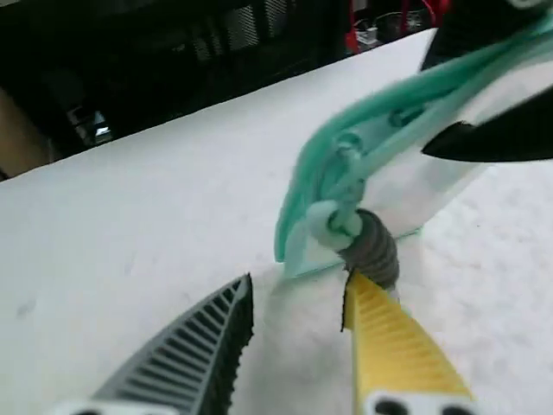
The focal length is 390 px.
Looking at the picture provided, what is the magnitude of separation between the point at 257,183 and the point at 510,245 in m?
0.22

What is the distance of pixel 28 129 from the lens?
113.3 centimetres

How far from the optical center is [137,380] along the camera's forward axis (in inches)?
3.30

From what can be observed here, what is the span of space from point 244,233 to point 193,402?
0.26 m

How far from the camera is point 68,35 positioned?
0.50 m

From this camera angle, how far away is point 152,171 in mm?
420

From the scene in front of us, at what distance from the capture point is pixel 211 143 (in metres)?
0.44

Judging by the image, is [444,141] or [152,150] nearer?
[444,141]

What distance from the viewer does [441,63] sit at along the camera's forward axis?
0.14 m

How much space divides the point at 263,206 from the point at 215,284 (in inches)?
3.44

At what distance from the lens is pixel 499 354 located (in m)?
0.23

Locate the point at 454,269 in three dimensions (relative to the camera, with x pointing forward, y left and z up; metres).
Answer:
(0.280, -0.127, -0.043)

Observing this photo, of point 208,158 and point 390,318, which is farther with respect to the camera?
point 208,158

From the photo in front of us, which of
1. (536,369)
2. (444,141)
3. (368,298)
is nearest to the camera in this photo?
(368,298)

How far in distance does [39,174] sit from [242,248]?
28.3 centimetres

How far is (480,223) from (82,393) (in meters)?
0.31

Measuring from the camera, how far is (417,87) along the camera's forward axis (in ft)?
0.46

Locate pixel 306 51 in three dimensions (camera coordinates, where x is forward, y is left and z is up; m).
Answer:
(0.641, -0.047, 0.258)

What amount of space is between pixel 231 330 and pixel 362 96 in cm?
40.3

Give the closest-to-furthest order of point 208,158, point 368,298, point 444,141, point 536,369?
point 368,298
point 444,141
point 536,369
point 208,158

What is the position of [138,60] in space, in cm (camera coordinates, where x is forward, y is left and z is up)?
(56.2, 19.9, 21.3)

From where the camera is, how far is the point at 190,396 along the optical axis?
0.08m
